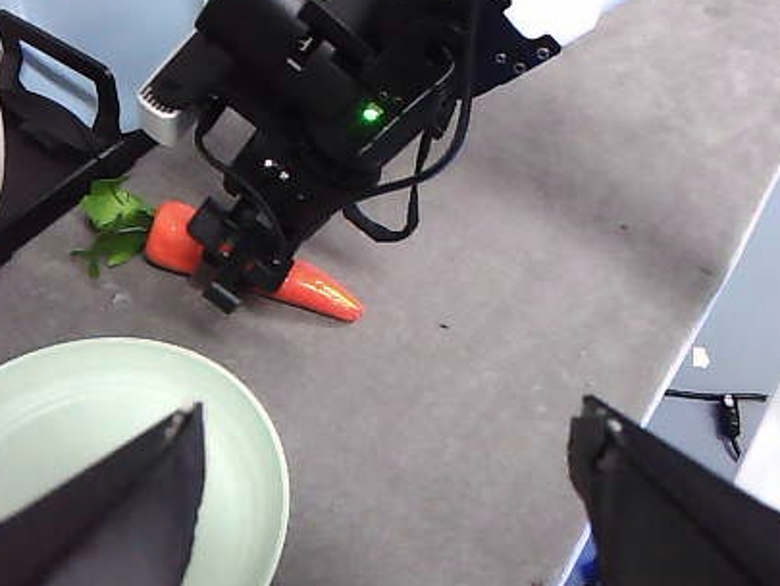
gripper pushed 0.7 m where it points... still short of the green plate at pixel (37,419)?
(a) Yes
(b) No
(b)
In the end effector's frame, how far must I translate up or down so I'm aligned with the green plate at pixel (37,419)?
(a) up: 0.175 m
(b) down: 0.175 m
(b)
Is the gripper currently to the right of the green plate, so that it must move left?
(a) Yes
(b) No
(a)
